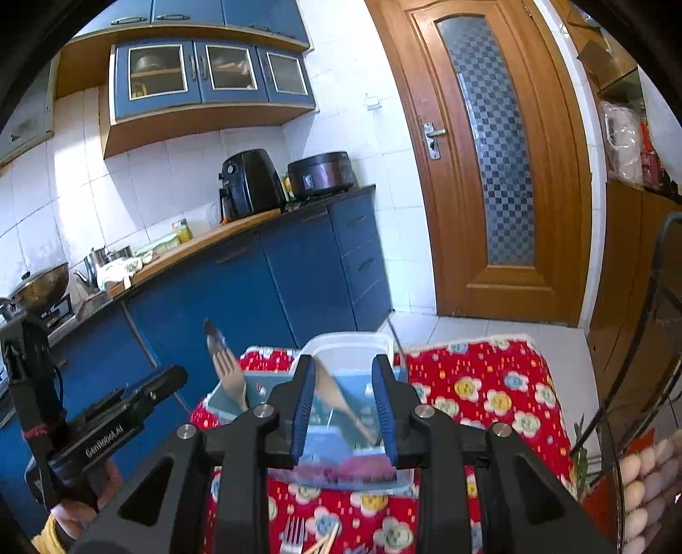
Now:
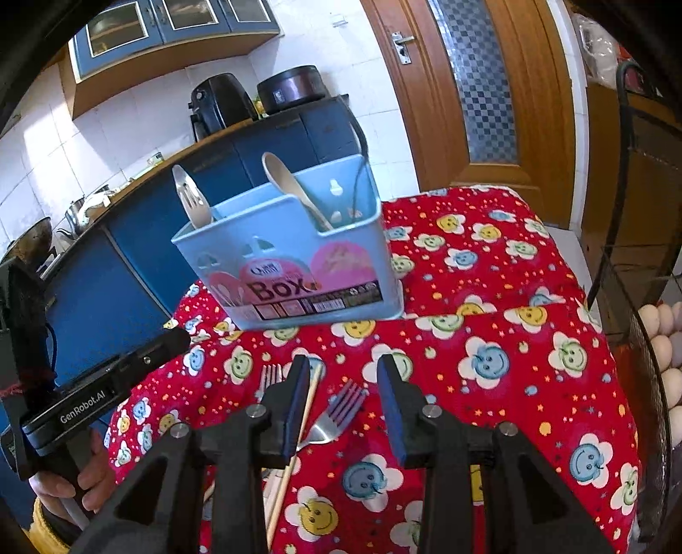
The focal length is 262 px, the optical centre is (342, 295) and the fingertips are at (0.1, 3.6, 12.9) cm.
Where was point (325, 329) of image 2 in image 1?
[344, 496]
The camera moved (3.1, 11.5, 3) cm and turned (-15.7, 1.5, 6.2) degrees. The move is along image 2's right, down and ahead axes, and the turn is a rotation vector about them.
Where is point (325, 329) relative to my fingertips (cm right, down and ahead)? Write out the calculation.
Same point in image 1: (344, 496)
Lens distortion: too large to triangulate
Depth ≈ 23.8 cm
Right of the camera = (x − centre x) × depth / focal length = (325 − 342) × 23.8 / 262 = -1.5 cm
Down from the camera = (y − centre y) × depth / focal length = (329 − 295) × 23.8 / 262 = 3.1 cm
Offset = (right, down, depth) − fingertips = (-1.5, 3.1, 23.8) − (0.1, 3.6, 12.9) = (-1.6, -0.5, 10.9) cm
If I closed now, would that point be between the fingertips? no
